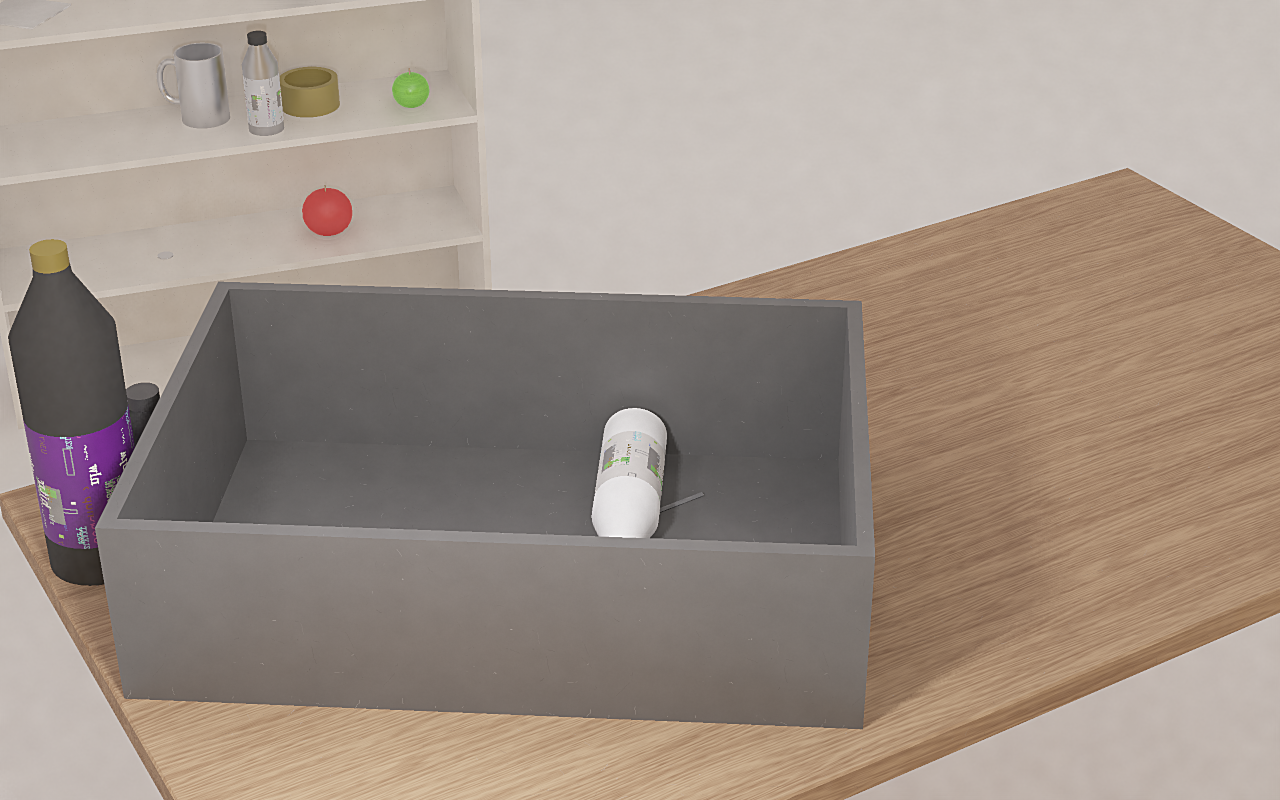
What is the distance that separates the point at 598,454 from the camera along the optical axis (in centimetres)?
199.2

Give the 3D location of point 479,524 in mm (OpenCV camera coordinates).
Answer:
(-147, 114, 1893)

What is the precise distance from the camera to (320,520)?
1.90 m

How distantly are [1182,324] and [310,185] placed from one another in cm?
175.2

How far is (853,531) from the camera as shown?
1.64 m

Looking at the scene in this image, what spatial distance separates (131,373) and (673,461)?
5.706 ft

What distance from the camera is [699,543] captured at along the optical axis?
158.1cm

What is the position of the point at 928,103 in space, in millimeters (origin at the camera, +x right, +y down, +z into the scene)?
(620, -637, 4453)

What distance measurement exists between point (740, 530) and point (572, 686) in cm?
29.5

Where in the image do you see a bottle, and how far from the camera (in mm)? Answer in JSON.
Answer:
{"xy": [630, 475], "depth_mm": 1853}

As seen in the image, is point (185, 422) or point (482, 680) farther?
point (185, 422)

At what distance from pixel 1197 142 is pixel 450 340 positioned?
8.965 feet

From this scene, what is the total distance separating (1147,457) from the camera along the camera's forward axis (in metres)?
1.99

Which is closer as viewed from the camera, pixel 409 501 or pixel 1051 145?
pixel 409 501

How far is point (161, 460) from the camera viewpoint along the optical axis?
1.73m

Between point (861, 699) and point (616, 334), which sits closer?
point (861, 699)

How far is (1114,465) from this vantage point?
1979mm

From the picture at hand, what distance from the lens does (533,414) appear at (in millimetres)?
1978
